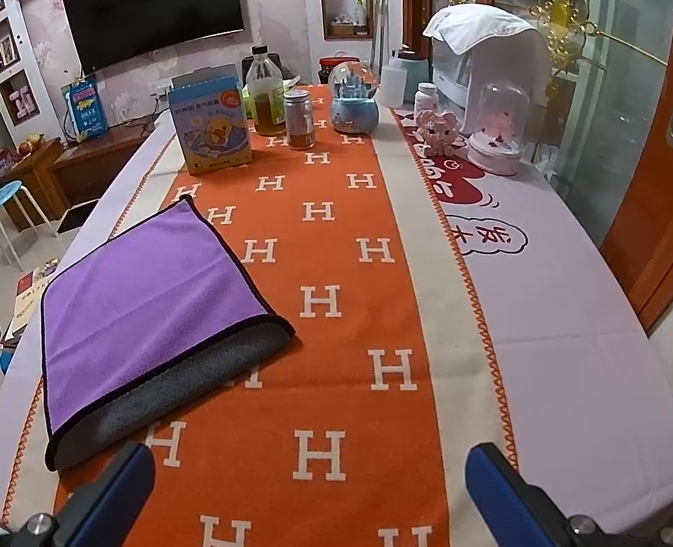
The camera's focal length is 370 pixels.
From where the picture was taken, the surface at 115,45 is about 170.7 centimeters away.
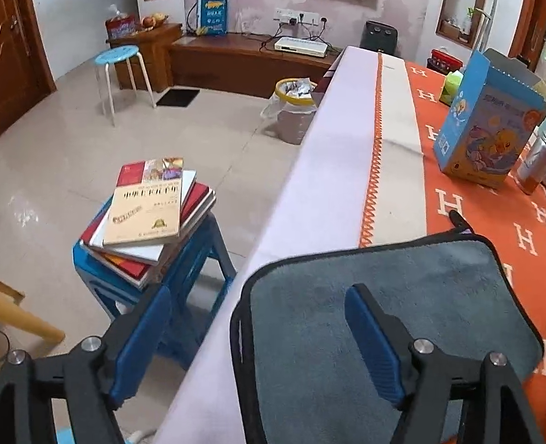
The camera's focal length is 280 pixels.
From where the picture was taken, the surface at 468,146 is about 30.6 centimeters away.
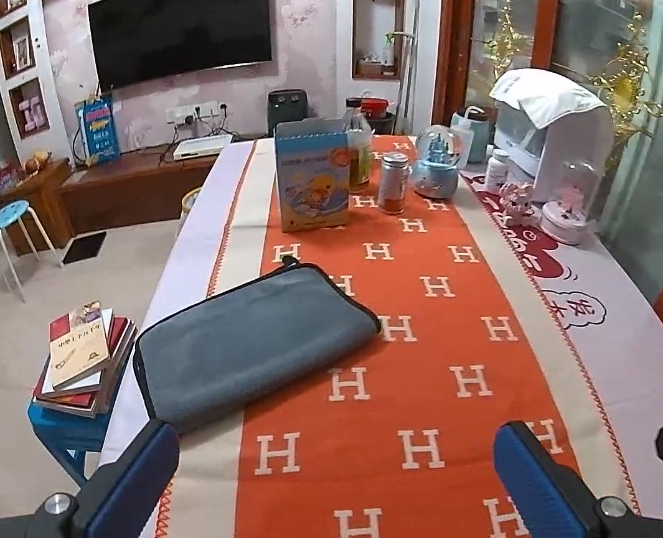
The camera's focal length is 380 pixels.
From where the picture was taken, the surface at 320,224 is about 68.1 centimeters away.
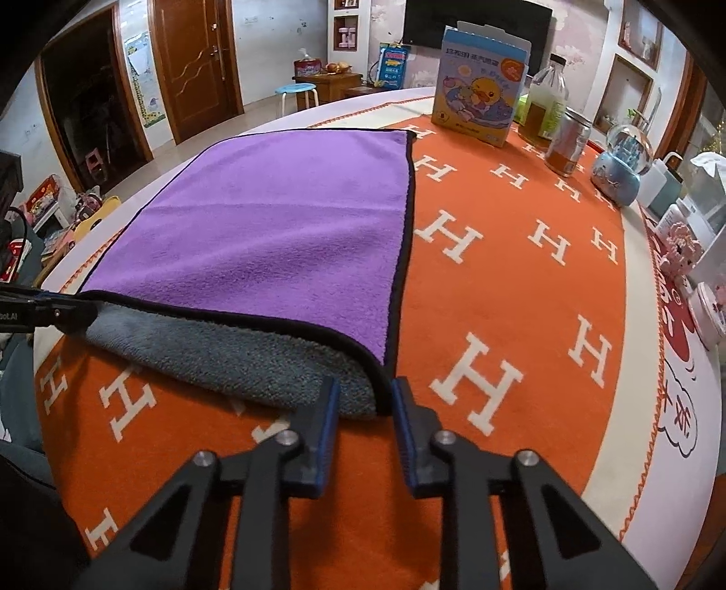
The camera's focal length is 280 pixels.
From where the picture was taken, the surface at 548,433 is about 12.7 centimeters away.
